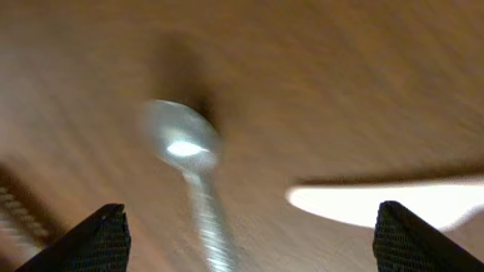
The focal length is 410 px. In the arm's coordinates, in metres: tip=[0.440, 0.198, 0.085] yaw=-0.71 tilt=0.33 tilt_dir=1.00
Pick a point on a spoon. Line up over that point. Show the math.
Spoon: at (185, 137)
Spot straight below the gripper: (264, 126)
Gap right in the picture ≈ -0.034 m
Gap up in the picture ≈ -0.003 m
Picture right, in the arm's axes = (cos(yaw), sin(yaw)) = (cos(-0.71), sin(-0.71)) = (0.758, -0.652)
Picture up, in the arm's axes = (-sin(yaw), cos(yaw)) = (0.652, 0.758)
Move = gap right × picture right + gap up × picture up = -0.034 × (0.758, -0.652) + (-0.003) × (0.652, 0.758) = (-0.028, 0.020) m
Target = tip + move = (0.440, 0.198) + (-0.028, 0.020) = (0.412, 0.218) m
Length of the move = √((-0.028)² + 0.020²) = 0.034 m
Lined up before moving (within 0.02 m)? 0.034 ≥ 0.02, so no
